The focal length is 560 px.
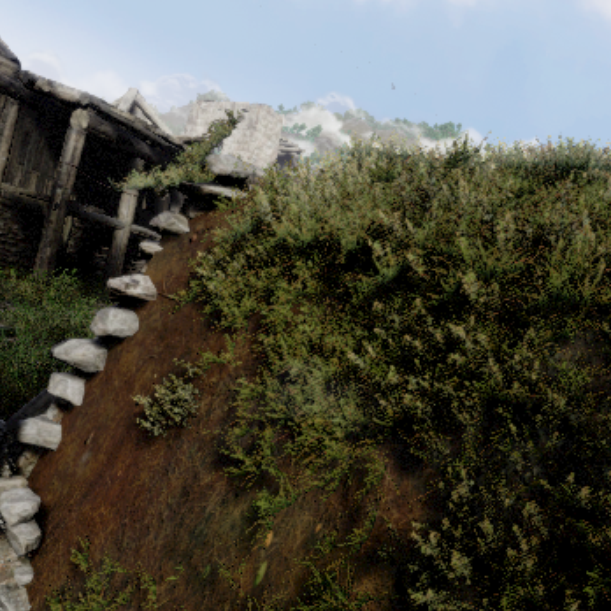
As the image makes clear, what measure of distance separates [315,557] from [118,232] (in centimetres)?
1472

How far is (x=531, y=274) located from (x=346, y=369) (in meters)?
0.90

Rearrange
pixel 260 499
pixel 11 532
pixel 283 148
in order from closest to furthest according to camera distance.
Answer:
pixel 260 499
pixel 11 532
pixel 283 148

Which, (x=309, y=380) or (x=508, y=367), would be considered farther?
(x=309, y=380)

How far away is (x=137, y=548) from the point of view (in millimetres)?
2691

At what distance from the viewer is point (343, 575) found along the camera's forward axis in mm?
2031

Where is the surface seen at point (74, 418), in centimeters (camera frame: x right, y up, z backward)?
(-150, -73, -375)

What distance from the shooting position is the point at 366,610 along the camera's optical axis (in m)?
1.89

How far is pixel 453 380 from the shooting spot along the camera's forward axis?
7.46 feet

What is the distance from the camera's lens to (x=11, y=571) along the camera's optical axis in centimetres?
319

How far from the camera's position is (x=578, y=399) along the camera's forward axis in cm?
202

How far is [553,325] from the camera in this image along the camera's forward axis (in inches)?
88.4

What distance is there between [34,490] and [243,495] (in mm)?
1957

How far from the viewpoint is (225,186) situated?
3.96m

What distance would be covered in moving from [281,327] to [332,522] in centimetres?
111

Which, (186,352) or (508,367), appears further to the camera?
(186,352)

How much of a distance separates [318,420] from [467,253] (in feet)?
3.08

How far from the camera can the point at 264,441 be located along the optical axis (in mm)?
2590

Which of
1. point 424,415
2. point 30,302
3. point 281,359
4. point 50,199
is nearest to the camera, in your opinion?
point 424,415

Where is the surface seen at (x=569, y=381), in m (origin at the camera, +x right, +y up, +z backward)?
(0.96, -0.28, -2.02)

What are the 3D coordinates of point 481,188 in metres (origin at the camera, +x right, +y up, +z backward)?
(0.95, 0.63, -2.97)

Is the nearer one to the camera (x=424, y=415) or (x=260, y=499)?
(x=424, y=415)

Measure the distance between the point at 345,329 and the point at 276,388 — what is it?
0.44m
